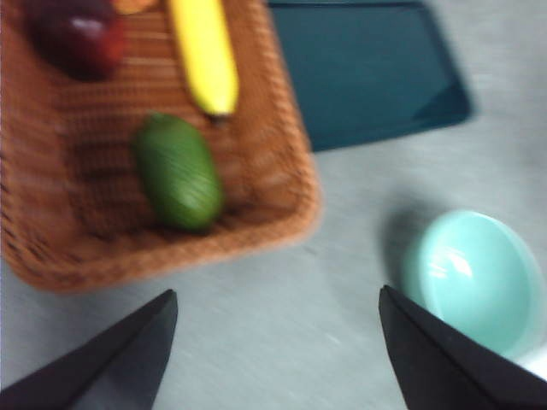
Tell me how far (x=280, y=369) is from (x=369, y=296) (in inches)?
3.90

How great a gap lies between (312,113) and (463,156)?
0.18m

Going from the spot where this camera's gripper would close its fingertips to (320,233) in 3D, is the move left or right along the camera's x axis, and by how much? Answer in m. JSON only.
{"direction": "right", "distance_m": 0.035}

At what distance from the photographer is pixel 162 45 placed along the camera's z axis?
326mm

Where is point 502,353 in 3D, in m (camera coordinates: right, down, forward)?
(0.181, 0.121, 0.318)

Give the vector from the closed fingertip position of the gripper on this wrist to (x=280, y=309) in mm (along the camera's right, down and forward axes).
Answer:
(0, 54, 188)

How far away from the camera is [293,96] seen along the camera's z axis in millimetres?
366

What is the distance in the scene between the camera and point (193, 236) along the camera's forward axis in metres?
0.27

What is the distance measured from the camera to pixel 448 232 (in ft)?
1.22

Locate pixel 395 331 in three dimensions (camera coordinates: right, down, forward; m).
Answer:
(0.032, 0.035, 0.107)

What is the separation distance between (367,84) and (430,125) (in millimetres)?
81

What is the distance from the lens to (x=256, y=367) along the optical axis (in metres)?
0.29

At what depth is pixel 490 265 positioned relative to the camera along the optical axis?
0.37 meters

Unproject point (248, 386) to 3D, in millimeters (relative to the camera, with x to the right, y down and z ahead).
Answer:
(-24, 135, 290)

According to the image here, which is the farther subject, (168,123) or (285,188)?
(285,188)

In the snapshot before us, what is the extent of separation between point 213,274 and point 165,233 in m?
0.05

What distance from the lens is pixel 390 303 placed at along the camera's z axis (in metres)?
0.11

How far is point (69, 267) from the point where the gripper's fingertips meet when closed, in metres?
0.15

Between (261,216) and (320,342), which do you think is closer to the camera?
(261,216)

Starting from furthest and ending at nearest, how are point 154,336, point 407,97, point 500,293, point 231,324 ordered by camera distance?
point 407,97 > point 500,293 > point 231,324 > point 154,336

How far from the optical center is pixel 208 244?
0.25 meters

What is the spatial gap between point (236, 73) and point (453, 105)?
253 mm

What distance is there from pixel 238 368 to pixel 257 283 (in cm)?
6.4

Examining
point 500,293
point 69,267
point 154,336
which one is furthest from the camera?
point 500,293

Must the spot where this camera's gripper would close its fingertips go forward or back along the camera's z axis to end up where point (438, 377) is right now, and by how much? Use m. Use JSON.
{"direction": "back", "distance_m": 0.037}

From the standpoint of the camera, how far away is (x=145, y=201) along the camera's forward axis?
294mm

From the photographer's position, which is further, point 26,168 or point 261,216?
point 261,216
